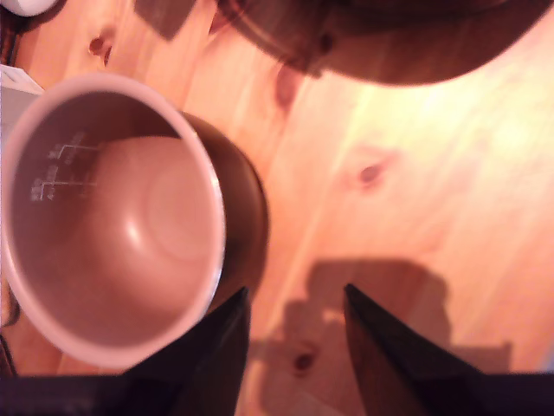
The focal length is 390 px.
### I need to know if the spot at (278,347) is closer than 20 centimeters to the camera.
no

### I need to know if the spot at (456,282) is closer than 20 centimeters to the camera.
no

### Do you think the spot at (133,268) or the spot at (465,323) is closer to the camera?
the spot at (465,323)

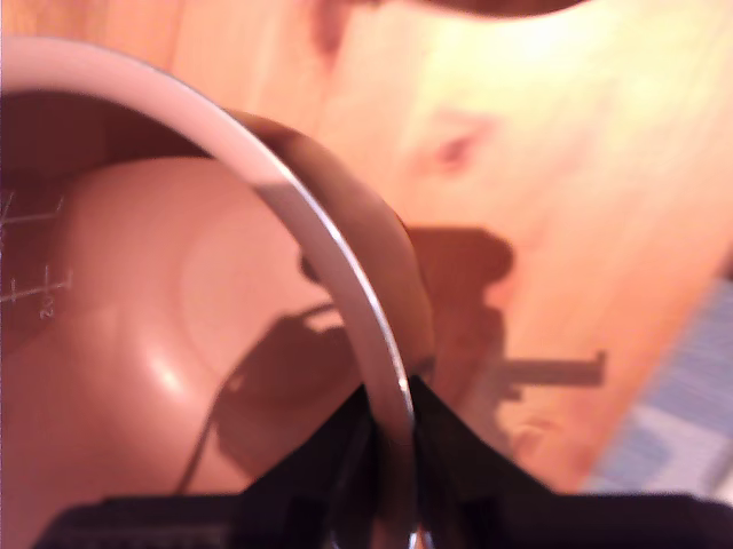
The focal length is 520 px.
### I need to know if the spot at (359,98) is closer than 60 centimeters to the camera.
yes

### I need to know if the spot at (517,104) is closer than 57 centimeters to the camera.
yes

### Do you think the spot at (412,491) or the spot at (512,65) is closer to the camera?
the spot at (412,491)

